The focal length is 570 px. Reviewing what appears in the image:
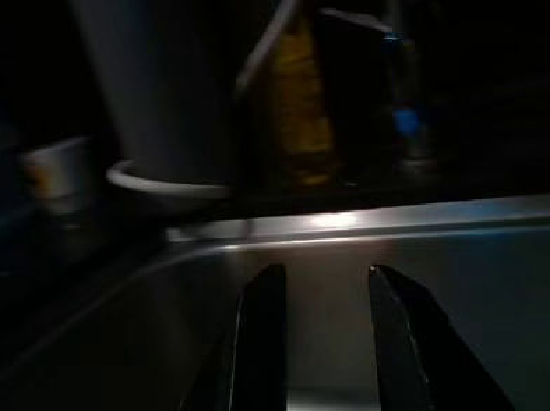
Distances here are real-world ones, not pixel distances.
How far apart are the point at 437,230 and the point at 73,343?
0.291 meters

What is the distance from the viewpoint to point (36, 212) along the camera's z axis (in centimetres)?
66.2

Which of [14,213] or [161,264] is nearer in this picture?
[161,264]

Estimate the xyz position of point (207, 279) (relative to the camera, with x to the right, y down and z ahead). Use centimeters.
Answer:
(-6.3, 6.8, 51.8)

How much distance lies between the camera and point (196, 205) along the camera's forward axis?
0.541 metres

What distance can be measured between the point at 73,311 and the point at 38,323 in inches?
1.15

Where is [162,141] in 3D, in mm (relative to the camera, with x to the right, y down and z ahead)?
(-104, -60, 519)

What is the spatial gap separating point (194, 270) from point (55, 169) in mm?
237

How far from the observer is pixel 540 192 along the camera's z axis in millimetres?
409

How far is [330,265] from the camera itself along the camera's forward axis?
1.561 feet

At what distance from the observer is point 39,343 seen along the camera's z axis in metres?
0.406

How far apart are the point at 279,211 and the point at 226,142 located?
3.34 inches

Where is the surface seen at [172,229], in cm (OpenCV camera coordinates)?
(-10.1, 2.3, 55.2)

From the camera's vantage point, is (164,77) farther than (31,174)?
No

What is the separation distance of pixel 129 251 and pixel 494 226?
1.030 feet

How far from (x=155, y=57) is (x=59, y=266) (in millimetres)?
200

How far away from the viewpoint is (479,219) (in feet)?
1.373

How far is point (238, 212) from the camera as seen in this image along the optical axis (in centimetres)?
52.7

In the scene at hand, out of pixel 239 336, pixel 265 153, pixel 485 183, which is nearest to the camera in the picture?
pixel 239 336

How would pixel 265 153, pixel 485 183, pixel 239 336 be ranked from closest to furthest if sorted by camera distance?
pixel 239 336, pixel 485 183, pixel 265 153

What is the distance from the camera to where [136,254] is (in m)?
0.514

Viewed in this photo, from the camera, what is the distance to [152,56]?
0.496 m

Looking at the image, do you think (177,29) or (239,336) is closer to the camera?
(239,336)
